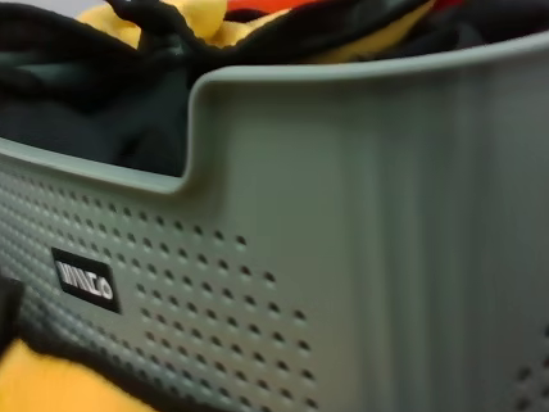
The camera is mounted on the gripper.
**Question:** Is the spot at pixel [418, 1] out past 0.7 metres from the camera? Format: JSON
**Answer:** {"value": false}

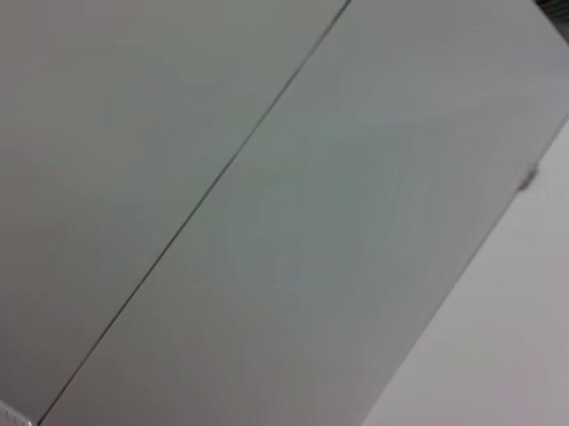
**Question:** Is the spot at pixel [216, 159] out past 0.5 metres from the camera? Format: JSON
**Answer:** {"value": true}

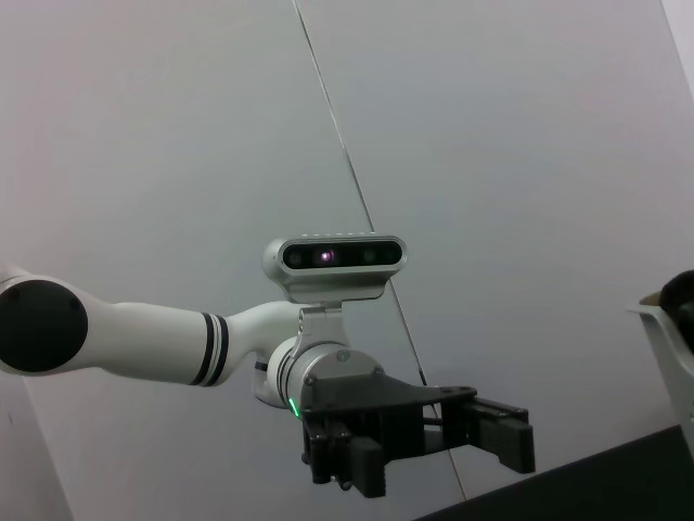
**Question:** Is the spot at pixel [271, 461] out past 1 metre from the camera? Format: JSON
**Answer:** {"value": false}

